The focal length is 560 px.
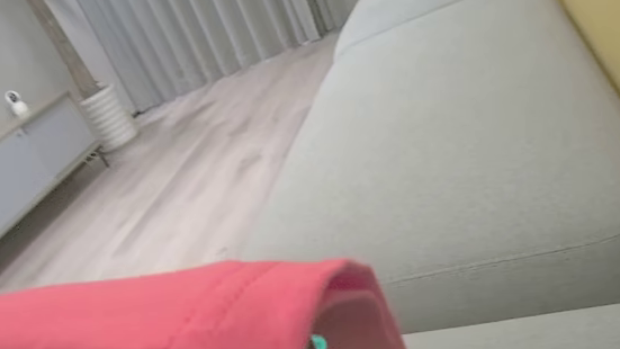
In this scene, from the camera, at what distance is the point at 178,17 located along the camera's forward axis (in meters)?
3.940

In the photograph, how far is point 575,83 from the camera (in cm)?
87.9

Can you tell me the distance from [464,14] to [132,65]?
10.672 feet

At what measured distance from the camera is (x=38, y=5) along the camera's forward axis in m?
3.355

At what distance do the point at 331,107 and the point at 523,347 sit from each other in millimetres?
818

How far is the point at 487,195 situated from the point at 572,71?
0.351 metres

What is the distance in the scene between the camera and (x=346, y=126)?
3.458 feet

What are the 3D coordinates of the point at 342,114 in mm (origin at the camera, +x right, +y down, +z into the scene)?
(60, -113, 1121)

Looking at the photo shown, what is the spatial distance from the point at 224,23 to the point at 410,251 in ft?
11.429

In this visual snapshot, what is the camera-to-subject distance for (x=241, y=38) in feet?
12.864

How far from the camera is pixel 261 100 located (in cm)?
304.1

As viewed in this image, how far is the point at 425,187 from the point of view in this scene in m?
0.739

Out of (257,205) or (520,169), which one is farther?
(257,205)

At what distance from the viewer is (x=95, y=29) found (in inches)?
160.29

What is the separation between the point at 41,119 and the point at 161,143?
661 millimetres

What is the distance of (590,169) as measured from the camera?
2.194 feet

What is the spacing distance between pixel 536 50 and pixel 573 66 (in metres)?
0.110

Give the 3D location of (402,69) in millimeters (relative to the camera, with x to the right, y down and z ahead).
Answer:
(182, -209, 1200)

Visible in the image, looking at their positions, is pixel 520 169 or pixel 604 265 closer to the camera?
pixel 604 265

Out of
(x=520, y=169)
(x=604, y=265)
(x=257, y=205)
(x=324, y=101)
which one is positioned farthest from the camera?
(x=257, y=205)

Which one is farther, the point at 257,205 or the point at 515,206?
the point at 257,205

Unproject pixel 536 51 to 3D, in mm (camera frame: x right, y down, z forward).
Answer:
(382, -205, 1034)

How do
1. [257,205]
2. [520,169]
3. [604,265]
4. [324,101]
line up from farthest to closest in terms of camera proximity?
[257,205] → [324,101] → [520,169] → [604,265]
